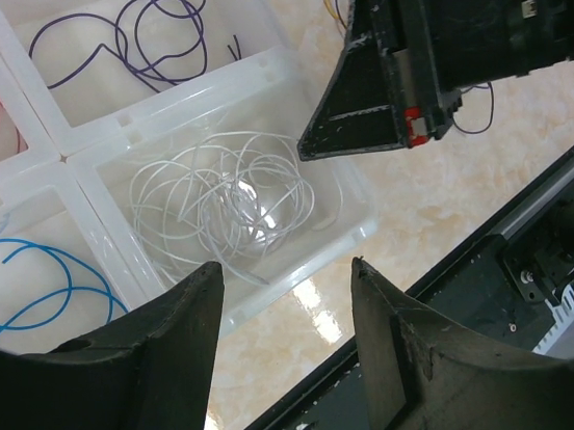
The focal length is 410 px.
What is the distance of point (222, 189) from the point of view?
0.302 m

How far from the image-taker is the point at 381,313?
3.87 inches

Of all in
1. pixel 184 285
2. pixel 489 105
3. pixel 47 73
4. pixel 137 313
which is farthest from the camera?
pixel 489 105

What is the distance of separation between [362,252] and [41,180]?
244 millimetres

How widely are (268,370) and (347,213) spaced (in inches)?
5.20

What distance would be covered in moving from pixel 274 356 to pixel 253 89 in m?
0.194

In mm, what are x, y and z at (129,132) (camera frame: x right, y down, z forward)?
(-82, -43, 209)

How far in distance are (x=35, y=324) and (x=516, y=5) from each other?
1.020 ft

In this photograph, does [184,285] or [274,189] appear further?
[274,189]

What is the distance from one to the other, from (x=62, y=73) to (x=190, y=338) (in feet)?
0.804

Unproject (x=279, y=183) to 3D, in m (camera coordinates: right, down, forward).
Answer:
(-0.006, -0.025, 0.321)

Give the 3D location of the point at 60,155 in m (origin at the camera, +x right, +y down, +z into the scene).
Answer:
(-0.110, -0.029, 0.195)

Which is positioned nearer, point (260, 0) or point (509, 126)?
point (260, 0)

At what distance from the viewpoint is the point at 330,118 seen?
0.255 meters

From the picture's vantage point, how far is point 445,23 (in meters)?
0.195

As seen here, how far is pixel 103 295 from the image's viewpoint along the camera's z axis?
264 mm

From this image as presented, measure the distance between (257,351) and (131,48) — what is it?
0.239 metres

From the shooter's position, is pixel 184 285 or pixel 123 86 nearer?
pixel 184 285

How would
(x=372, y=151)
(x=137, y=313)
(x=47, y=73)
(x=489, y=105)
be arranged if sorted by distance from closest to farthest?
(x=137, y=313) → (x=372, y=151) → (x=47, y=73) → (x=489, y=105)

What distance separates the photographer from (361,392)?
0.329 meters

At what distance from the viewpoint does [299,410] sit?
1.015 ft

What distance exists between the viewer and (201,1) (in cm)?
31.1

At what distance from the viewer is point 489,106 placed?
0.426 meters
